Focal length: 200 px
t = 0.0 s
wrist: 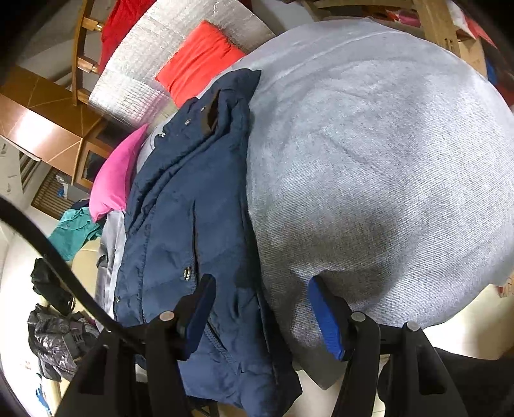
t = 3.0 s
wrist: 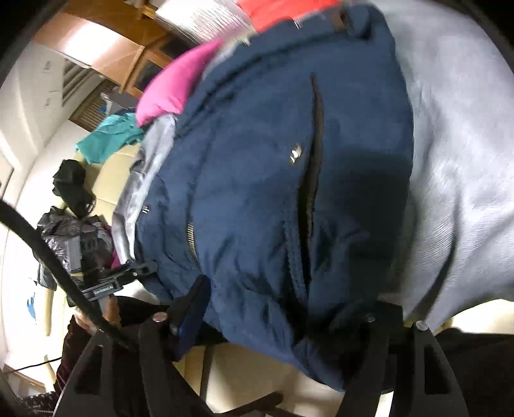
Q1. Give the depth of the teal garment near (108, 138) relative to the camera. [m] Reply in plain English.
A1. 0.764 meters from the camera.

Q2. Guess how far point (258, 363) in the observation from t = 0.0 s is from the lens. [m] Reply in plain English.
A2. Maybe 0.113 meters.

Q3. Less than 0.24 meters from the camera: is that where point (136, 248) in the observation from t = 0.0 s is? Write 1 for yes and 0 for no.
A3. 0

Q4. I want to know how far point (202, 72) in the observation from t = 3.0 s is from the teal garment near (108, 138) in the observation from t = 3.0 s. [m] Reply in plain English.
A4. About 0.637 meters apart.

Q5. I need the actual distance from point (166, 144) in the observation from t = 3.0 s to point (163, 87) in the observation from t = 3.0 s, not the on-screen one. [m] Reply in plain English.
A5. ~0.252 meters

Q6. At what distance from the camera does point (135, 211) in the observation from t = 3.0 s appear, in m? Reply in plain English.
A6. 0.522 meters, roughly.

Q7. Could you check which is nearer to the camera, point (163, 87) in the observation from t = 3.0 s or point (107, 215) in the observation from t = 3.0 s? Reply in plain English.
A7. Point (163, 87) in the observation from t = 3.0 s is nearer.

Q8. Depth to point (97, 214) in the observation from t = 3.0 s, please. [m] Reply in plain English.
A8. Somewhere near 0.642 meters.

